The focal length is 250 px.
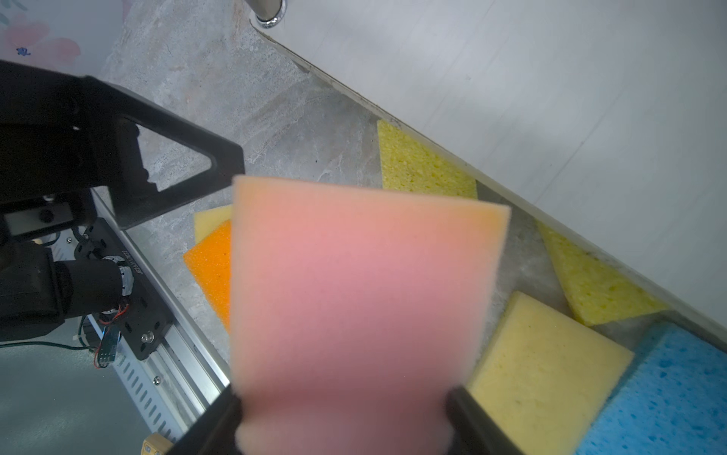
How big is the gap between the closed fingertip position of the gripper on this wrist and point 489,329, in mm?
167

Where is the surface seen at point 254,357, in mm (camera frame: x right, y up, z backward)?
(-25, -32, -68)

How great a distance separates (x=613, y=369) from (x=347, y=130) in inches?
10.71

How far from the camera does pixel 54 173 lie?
0.120m

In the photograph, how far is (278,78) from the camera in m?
0.291

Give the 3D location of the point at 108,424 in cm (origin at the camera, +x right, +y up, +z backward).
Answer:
(-31.1, -23.9, -33.0)

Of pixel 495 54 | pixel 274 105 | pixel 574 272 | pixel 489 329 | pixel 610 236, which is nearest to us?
pixel 610 236

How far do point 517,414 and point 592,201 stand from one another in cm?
14.9

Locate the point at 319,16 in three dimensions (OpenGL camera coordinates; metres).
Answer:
(-0.023, 0.158, -0.204)

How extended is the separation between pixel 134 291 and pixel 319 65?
1.114ft

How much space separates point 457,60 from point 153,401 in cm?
45.7

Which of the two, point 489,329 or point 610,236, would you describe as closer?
point 610,236

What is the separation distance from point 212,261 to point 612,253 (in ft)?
0.973

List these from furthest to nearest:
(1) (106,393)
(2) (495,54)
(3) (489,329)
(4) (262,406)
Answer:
(1) (106,393) → (3) (489,329) → (2) (495,54) → (4) (262,406)

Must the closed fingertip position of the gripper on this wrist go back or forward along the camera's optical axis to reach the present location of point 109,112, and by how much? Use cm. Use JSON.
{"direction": "forward", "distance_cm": 2.2}

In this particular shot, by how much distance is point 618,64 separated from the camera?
5.75 inches

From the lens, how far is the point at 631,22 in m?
0.145

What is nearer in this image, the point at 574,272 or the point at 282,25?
the point at 574,272

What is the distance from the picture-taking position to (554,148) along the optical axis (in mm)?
153

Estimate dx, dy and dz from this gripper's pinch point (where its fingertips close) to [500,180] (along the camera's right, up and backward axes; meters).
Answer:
(0.096, 0.079, -0.065)

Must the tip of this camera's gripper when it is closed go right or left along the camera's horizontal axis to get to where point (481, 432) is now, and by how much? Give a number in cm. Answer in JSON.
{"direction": "right", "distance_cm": 3.1}

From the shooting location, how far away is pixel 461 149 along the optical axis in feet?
0.551

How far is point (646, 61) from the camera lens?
0.142 meters

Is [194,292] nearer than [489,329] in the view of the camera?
No

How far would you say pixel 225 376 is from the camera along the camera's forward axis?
28.3cm

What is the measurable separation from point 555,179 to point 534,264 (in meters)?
0.082

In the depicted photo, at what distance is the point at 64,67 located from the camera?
1.329 feet
